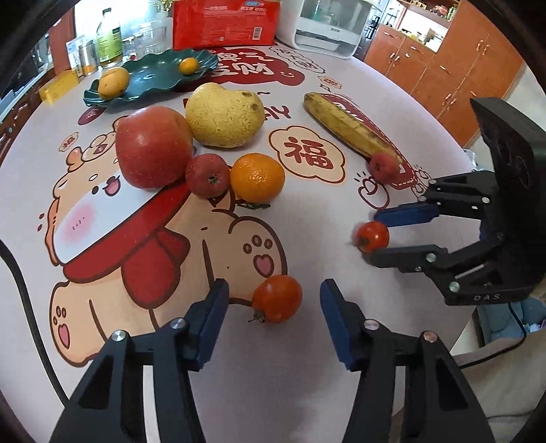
Q1. What is the depth value of the apple seen at x=152, y=147? (Unit: cm)
A1. 11.1

Q2. Find the distance between the banana seen at x=348, y=125 and the camera. (Unit: cm)
A2. 20.0

Q3. Tell which is farther away: the small orange seen at x=189, y=65 or the cherry tomato seen at x=277, y=298.
A3. small orange

Q4. What's farther from the viewpoint: the pear seen at x=223, y=116 or the green plate seen at x=154, y=76?
A4. green plate

Q5. Report the depth value at the spot at pixel x=272, y=311. (Unit: cm)
A5. 10.7

